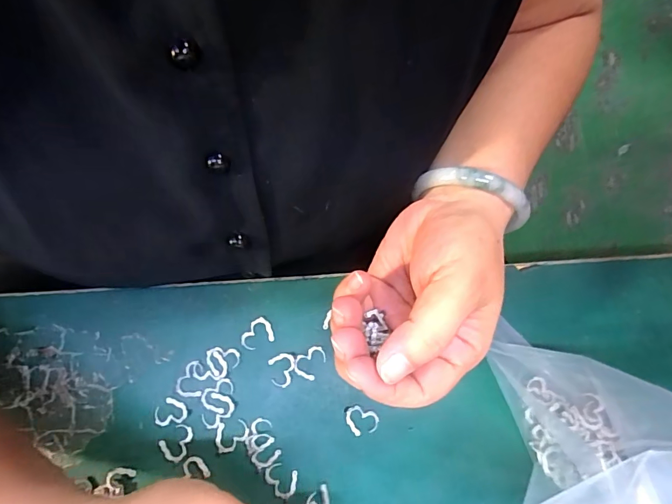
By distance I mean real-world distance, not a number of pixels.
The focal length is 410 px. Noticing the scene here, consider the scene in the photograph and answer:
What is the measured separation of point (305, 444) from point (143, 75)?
19.7 cm

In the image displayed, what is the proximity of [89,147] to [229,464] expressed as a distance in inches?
6.94

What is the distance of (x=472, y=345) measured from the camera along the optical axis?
0.20 meters

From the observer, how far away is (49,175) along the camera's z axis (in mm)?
176

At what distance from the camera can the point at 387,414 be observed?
23.3cm

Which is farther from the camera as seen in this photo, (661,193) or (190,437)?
(661,193)

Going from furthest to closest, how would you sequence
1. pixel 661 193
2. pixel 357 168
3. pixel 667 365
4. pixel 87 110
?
pixel 661 193 > pixel 667 365 > pixel 357 168 > pixel 87 110

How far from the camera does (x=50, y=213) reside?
187mm

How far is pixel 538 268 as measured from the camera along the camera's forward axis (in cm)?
24.8

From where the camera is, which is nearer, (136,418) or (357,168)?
(357,168)

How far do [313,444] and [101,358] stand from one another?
0.13 meters

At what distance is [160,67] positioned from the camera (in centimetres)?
15.6

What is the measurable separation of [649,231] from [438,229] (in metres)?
1.06

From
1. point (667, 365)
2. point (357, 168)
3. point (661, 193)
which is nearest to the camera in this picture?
point (357, 168)

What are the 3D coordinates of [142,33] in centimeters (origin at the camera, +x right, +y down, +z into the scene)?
(-6.7, -7.6, 14.6)

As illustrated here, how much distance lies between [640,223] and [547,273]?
971mm

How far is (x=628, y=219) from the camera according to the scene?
1.00 metres

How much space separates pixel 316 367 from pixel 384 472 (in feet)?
0.23

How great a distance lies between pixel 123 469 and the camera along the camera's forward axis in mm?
231

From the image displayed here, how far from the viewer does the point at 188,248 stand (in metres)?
0.21

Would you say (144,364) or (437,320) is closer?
(437,320)

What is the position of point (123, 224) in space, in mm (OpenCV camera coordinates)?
(-98, -13, 194)

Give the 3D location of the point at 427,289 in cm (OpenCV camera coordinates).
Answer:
(4.0, 1.7, 18.1)
